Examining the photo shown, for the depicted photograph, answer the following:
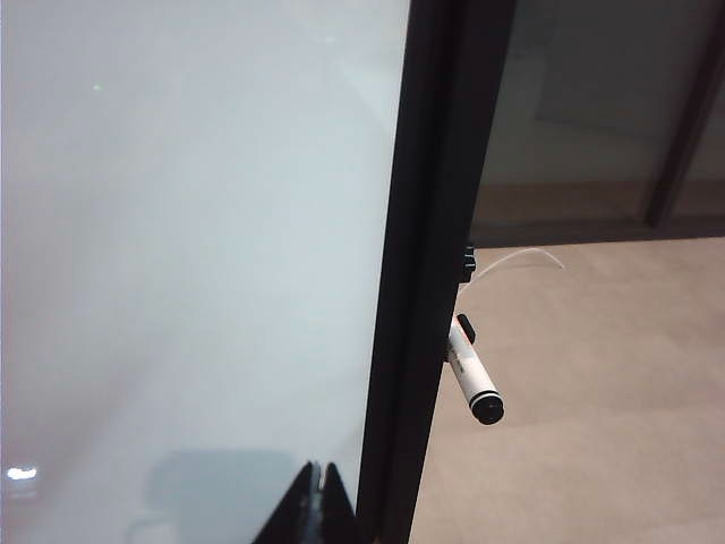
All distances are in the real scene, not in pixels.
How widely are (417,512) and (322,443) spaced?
93.1 cm

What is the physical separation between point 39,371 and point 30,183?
0.096 m

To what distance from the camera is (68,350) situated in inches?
9.51

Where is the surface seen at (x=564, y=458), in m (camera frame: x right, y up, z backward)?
(0.482, -0.463, -1.275)

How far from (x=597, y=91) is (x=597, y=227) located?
556 millimetres

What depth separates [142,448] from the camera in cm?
28.2

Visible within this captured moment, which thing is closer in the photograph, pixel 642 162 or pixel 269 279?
pixel 269 279

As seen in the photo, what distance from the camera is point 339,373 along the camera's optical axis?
28.2cm

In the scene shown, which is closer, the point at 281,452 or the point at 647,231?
the point at 281,452

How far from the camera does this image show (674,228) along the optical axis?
6.898 feet

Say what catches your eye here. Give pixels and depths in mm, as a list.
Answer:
- marker pen (475,380): 250 mm

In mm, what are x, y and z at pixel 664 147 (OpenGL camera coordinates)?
(1081, 448, -1895)

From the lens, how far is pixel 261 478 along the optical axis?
315 millimetres

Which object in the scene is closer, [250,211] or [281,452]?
[250,211]

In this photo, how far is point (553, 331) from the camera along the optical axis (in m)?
1.612

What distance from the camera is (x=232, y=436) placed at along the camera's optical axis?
0.956ft

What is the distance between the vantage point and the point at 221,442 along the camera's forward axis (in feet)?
0.958

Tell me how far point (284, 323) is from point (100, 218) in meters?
0.095
